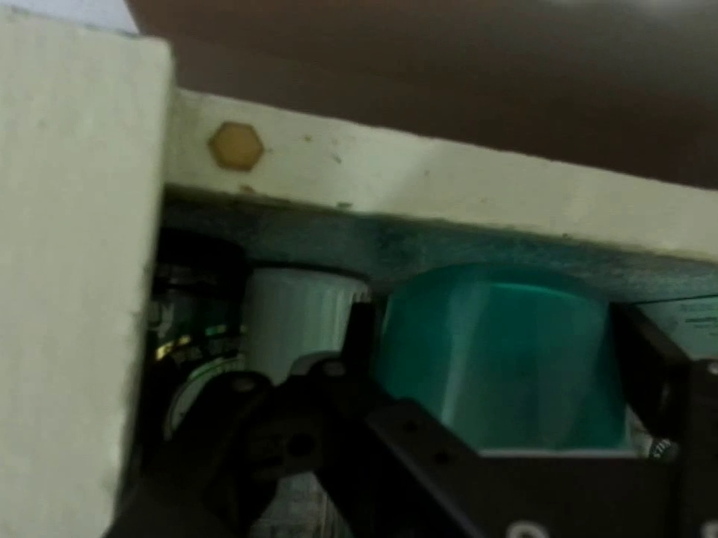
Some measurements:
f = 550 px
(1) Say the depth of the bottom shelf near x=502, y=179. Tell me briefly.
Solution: The bottom shelf near x=502, y=179 sits 5.6 inches from the camera.
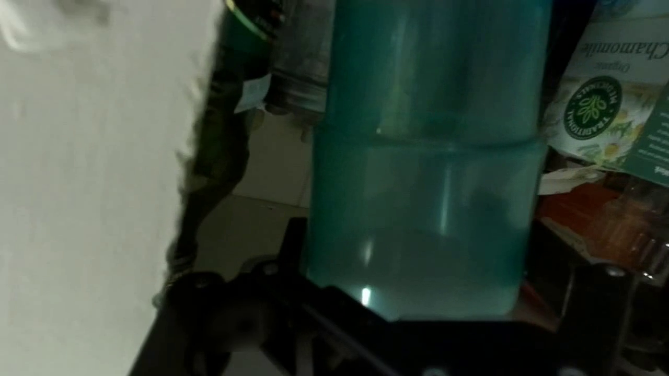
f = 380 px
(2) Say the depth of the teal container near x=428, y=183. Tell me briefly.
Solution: The teal container near x=428, y=183 sits 4.9 inches from the camera.
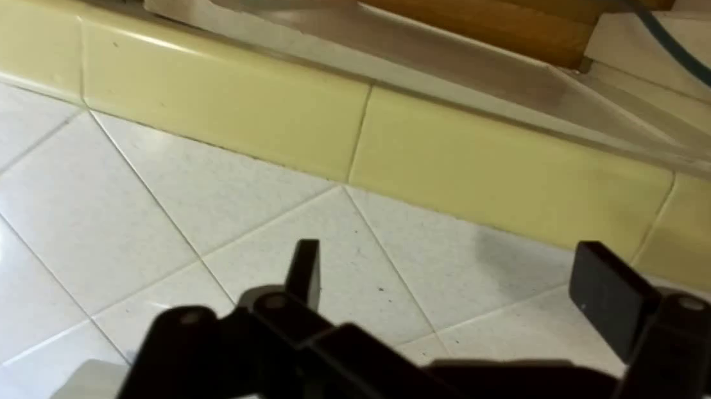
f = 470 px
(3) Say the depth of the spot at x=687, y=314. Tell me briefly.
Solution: The spot at x=687, y=314 sits 4.4 inches from the camera.
